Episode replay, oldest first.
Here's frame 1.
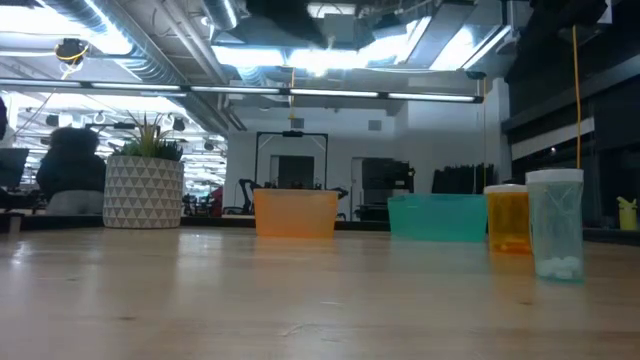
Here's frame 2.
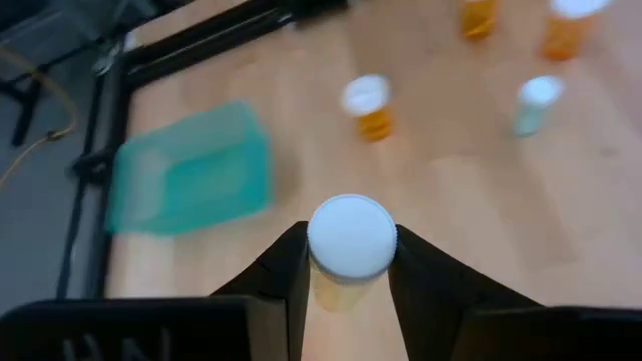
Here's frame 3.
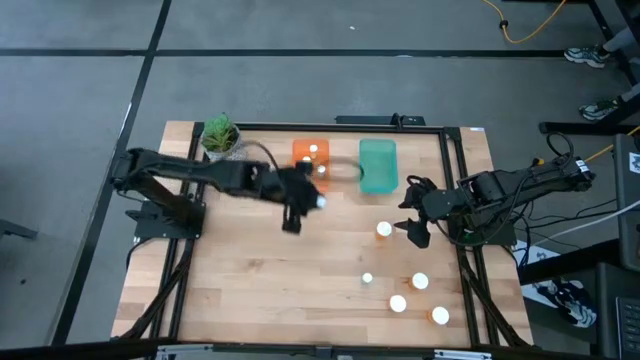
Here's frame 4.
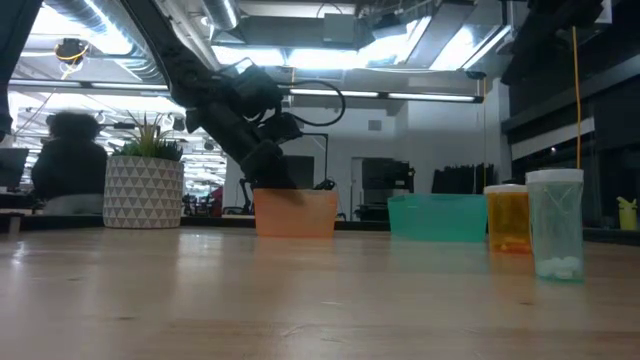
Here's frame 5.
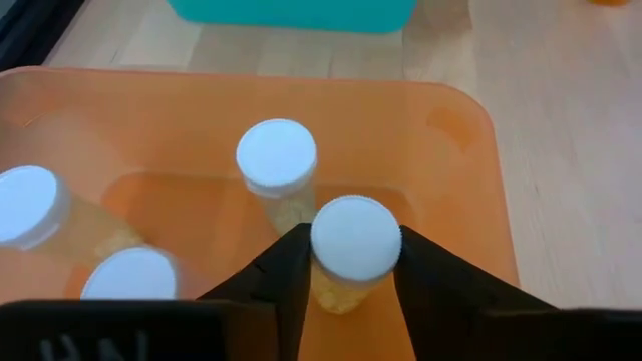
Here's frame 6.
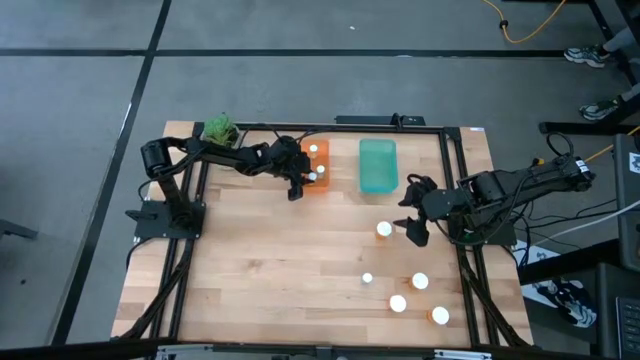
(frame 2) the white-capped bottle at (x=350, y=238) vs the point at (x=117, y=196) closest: The white-capped bottle at (x=350, y=238).
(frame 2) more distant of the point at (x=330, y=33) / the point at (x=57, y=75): The point at (x=57, y=75).
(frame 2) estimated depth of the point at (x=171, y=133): 413 mm.
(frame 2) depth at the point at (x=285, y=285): 65 mm.
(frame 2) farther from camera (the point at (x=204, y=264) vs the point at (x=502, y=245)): The point at (x=204, y=264).
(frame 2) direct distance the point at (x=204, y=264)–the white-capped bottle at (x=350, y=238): 341 mm.
